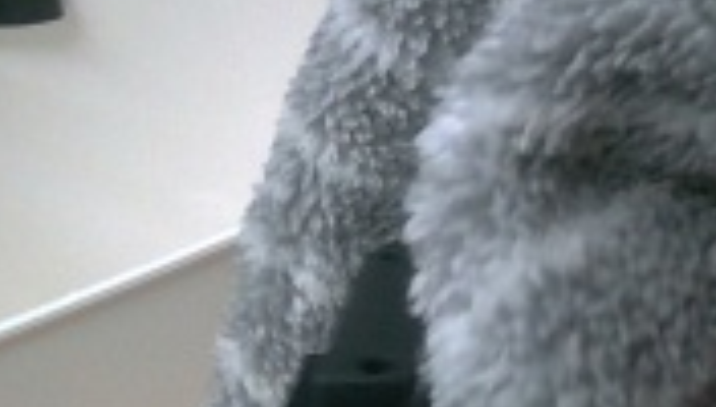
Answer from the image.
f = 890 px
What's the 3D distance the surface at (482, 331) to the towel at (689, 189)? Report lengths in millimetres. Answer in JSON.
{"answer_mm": 23}
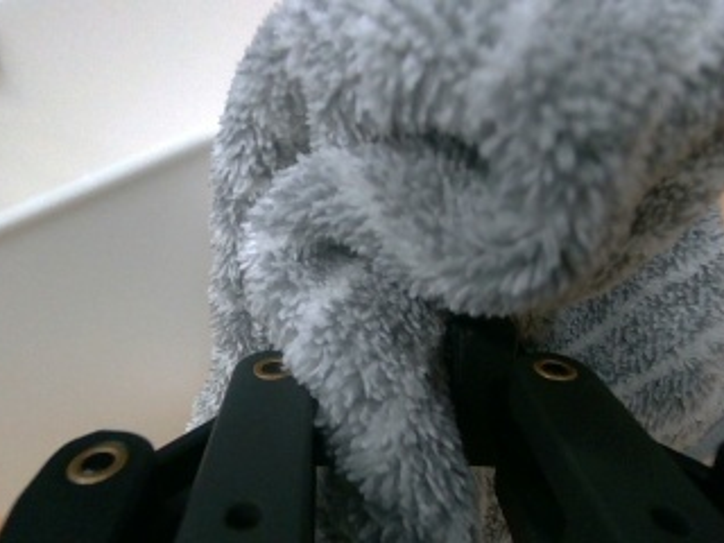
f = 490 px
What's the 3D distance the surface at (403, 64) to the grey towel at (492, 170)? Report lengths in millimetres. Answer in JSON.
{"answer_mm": 19}
